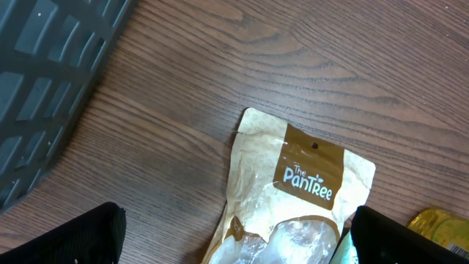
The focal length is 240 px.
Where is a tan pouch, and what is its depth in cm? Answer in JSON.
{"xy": [300, 180], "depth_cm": 21.6}
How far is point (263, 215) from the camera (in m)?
0.210
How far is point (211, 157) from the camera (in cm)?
23.7
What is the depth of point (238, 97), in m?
0.234
